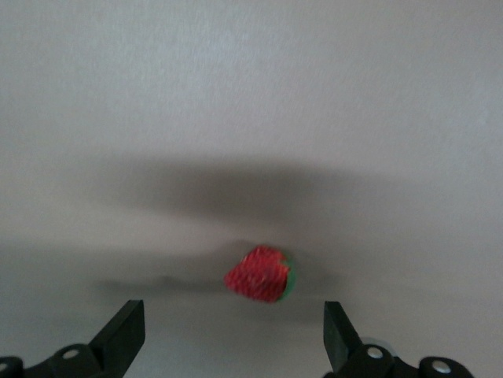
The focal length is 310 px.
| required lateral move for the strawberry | right |
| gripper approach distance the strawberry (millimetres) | 7 |
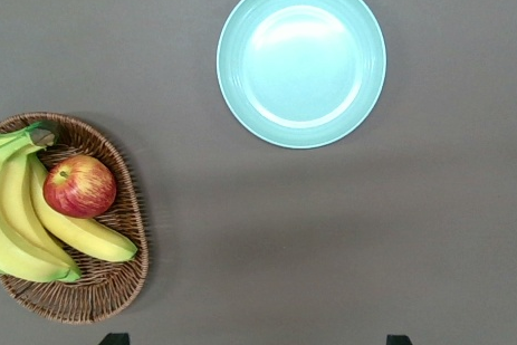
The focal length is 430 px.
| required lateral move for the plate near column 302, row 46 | right |
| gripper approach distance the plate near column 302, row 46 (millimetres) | 372 |
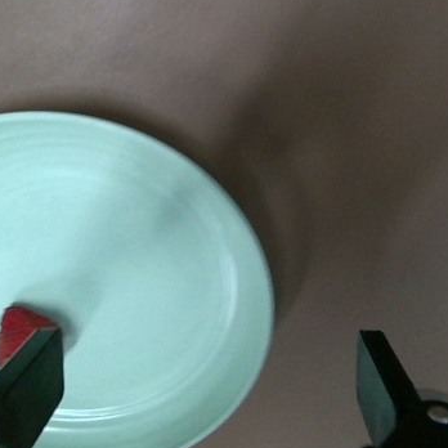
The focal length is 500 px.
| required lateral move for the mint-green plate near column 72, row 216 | left |
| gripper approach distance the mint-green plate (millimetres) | 75 |
